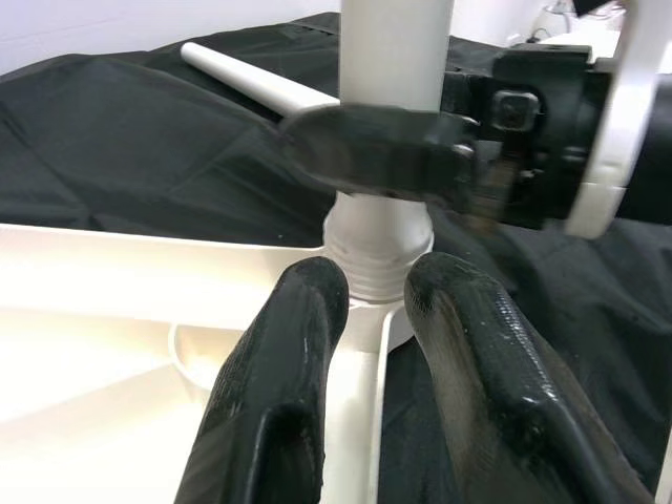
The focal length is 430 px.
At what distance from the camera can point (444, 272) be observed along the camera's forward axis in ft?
0.274

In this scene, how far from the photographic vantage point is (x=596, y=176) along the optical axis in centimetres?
12.3

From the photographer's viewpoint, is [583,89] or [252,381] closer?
[252,381]

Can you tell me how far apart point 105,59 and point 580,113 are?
493mm

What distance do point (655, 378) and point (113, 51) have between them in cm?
61.6

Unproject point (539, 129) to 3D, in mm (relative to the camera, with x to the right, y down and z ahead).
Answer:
(58, -35, 125)

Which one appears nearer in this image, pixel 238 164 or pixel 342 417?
pixel 342 417

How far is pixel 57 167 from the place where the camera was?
0.345m

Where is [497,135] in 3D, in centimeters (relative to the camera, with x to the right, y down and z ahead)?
(4.7, -3.5, 13.0)

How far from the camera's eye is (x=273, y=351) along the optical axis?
6.4 cm

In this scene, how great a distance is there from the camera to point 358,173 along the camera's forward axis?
0.136 metres

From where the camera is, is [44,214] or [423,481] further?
[44,214]

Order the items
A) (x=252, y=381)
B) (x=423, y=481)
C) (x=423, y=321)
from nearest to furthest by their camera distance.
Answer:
(x=252, y=381) → (x=423, y=321) → (x=423, y=481)

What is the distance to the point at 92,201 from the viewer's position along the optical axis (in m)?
0.316

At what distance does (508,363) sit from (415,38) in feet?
0.336

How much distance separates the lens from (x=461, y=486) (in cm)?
6.8

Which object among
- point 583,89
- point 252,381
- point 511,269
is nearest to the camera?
point 252,381

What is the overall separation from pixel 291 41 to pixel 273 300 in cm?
64.6

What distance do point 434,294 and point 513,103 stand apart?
3.03 inches

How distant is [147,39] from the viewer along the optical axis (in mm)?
544

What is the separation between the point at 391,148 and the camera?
12.6cm

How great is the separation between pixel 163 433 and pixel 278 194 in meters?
0.189

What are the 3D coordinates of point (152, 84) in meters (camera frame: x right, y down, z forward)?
(-0.187, -0.164, 0.421)
